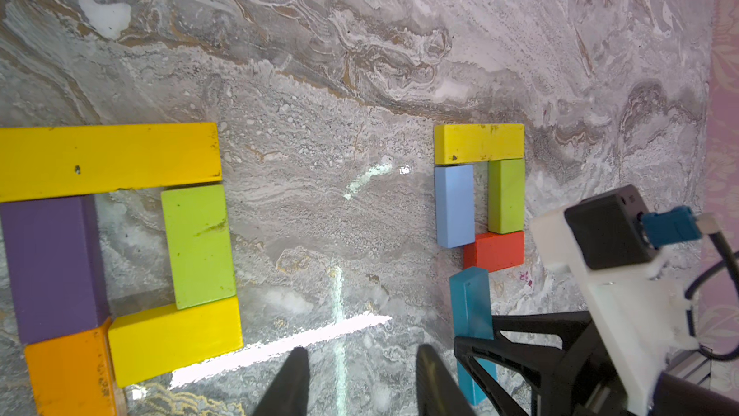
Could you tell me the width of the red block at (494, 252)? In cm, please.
The red block at (494, 252): about 3.2 cm.
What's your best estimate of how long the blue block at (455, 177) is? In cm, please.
I'd guess 6.0 cm.
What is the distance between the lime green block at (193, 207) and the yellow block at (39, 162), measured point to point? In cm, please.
Roughly 6.3 cm in a straight line.
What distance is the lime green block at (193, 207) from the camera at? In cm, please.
It's 16.2 cm away.
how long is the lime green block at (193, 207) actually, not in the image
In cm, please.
I'd say 6.0 cm.
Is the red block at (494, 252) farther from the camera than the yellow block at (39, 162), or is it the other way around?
The red block is further away.
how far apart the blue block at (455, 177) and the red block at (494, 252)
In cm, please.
Approximately 7.7 cm.
